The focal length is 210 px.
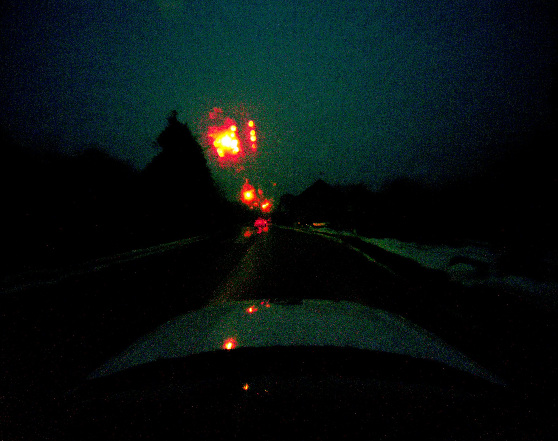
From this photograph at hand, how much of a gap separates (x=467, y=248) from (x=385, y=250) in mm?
3881

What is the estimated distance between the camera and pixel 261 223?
48.5 m

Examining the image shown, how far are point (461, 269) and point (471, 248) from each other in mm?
6155

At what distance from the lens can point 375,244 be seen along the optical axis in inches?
455

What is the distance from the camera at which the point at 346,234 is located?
2003cm

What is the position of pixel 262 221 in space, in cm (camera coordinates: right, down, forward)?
(-465, 56, 4838)

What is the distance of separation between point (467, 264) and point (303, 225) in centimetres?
3257

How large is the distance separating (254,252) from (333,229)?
62.8 ft

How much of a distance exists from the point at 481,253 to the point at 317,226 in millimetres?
26074

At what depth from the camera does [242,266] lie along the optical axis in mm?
7125

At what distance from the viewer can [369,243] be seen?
12743mm

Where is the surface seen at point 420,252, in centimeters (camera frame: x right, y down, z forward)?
(567, 135, 861)

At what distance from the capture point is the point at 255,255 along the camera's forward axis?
9.13 m

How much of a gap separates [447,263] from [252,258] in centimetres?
670

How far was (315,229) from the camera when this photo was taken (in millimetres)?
29607

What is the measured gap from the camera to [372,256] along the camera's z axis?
8034 millimetres

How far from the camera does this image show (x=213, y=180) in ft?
70.4

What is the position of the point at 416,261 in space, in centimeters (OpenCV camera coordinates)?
(459, 142, 719)
